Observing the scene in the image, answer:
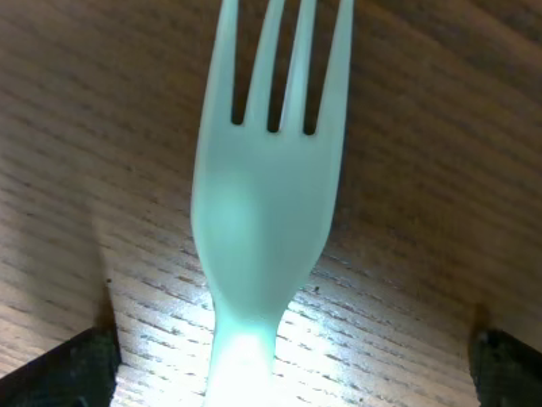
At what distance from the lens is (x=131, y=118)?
8.2 centimetres

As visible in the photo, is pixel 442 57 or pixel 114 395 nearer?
pixel 442 57

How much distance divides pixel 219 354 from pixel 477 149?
67mm

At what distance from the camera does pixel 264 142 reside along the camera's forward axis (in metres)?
0.079

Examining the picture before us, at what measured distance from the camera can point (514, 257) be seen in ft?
0.292

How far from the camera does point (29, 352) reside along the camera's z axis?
101 mm

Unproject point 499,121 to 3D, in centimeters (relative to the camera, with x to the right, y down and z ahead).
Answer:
(4.3, -1.5, 8.0)

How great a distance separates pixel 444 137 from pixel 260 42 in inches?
1.50

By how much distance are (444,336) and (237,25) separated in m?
0.078

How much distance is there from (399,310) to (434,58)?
2.05 inches

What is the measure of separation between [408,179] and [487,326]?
4.0 centimetres

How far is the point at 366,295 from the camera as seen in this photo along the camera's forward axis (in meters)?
0.093

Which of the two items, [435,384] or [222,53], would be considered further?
[435,384]

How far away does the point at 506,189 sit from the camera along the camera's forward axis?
0.276 feet

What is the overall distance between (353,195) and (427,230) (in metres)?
0.017

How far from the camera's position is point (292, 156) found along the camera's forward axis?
80 mm

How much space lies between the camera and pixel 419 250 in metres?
0.089

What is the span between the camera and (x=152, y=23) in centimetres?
7.6

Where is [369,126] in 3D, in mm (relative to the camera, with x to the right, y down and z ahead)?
(18, -14, 81)

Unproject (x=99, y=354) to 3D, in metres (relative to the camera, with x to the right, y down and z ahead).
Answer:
(-0.036, 0.032, 0.095)
